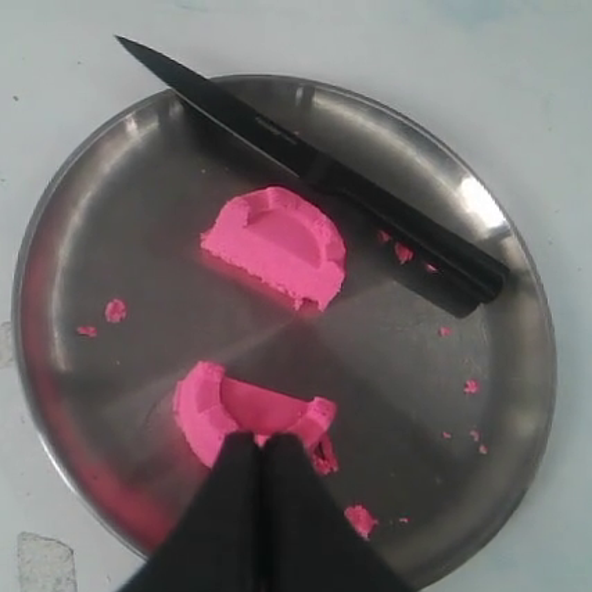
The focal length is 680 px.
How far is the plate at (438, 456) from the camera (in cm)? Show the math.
True size ≈ 27.1 cm
Opposite edges: (13, 292), (555, 355)
Size in the image = √((555 - 13)² + (355 - 292)²) = 546 px
Depth = focal length · true size / size in the image = 680 · 27.1 / 546 = 33.8 cm
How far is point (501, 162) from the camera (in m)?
0.421
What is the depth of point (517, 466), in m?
0.335
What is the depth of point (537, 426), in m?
0.345
